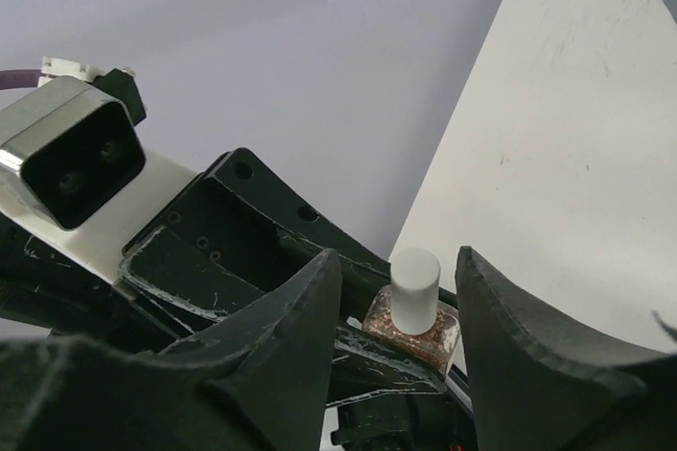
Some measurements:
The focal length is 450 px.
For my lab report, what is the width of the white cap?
0.6 inches
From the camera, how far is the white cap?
5.5 inches
